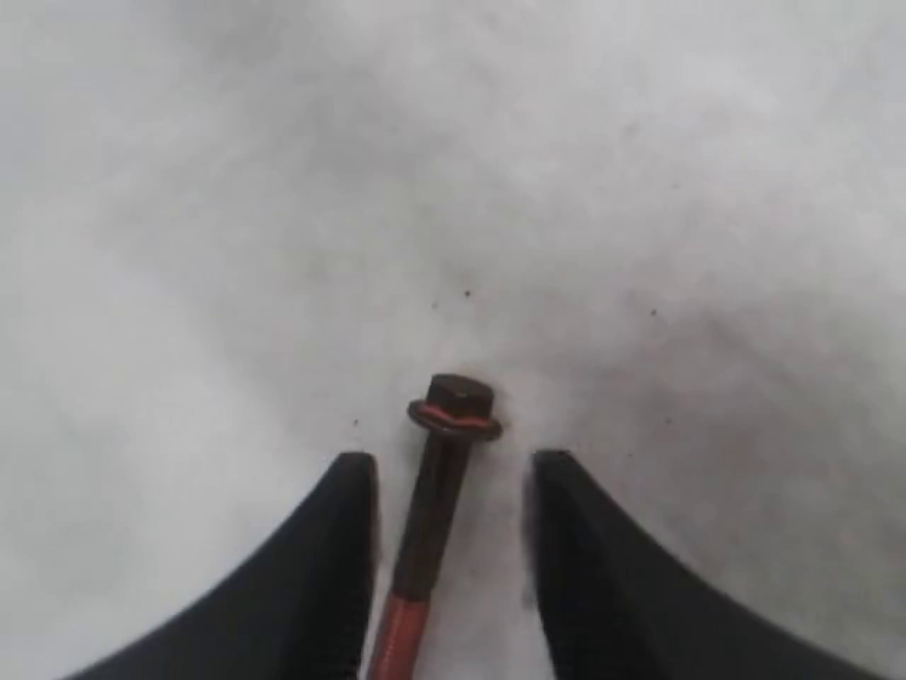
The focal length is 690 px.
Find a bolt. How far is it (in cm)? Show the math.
Location: (455, 411)
Edge pixels: (422, 632), (461, 376)
Size in pixels = sqrt((461 - 422)**2 + (632 - 376)**2) = 259 px
Real size ~ 5.5 cm
Distance from the camera = focal length * real size / size in pixels = 690 * 5.5 / 259 = 14.7 cm
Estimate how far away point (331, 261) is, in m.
0.16
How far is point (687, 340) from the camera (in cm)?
14.6
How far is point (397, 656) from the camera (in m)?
0.15
